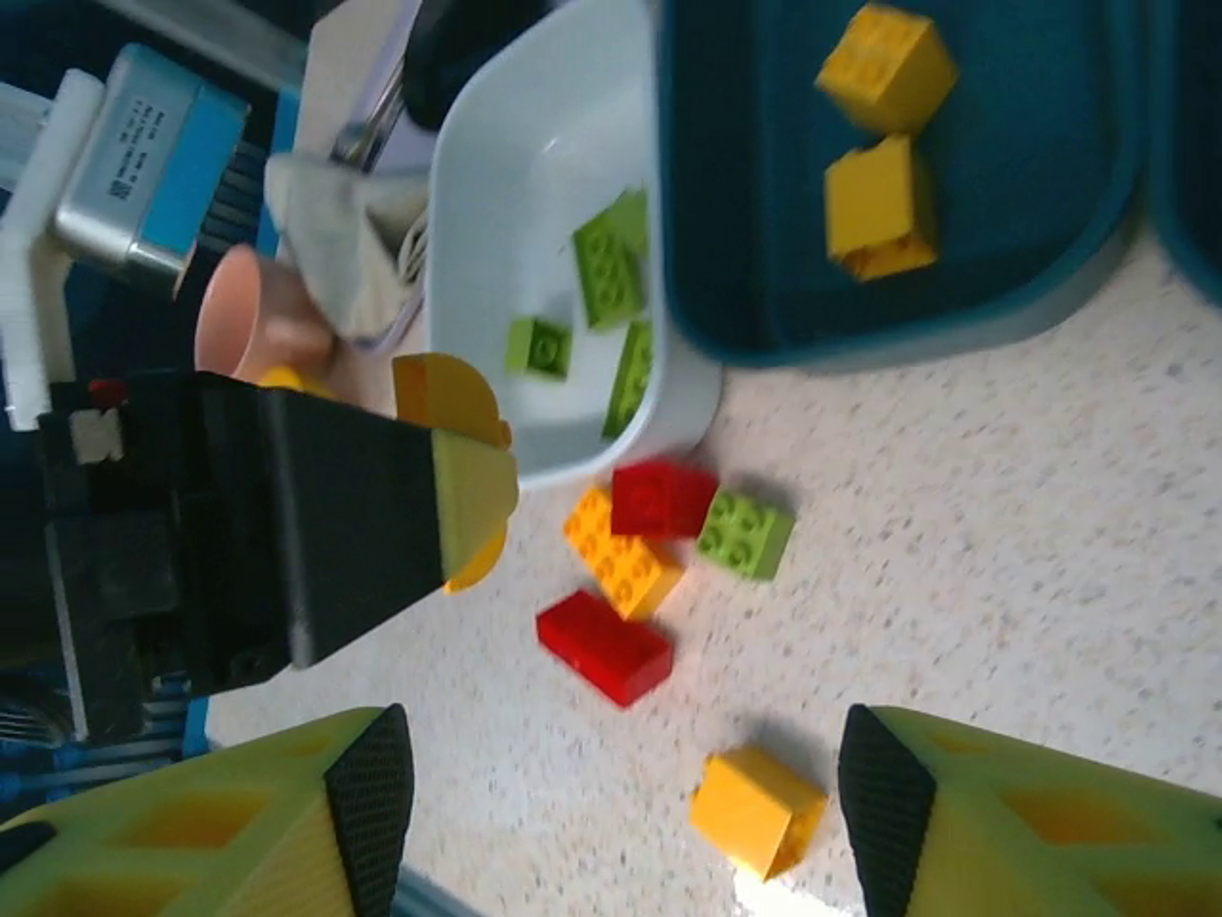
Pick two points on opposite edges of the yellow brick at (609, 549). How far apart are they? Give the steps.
Physical span ≈ 6.4 cm
Endpoints: (573, 512), (660, 601)
Span in pixels = sqrt((660 - 573)^2 + (601 - 512)^2) = 124 px
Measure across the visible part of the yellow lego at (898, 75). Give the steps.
Physical span ≈ 4.8 cm
Endpoints: (843, 40), (941, 102)
Span in pixels = sqrt((941 - 843)^2 + (102 - 40)^2) = 116 px
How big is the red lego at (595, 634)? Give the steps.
Physical span ≈ 6.4 cm
Endpoints: (557, 604), (658, 683)
Span in pixels = sqrt((658 - 557)^2 + (683 - 604)^2) = 128 px
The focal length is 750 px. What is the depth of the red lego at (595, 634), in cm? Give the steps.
Distance = focal length * physical span / span in pixels = 750 * 6.4 / 128 = 37.5 cm
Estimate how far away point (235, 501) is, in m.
0.150
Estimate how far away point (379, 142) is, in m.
0.617
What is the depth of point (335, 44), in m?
0.713
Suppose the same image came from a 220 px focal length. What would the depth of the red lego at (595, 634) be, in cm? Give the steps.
Distance = focal length * physical span / span in pixels = 220 * 6.4 / 128 = 11.0 cm
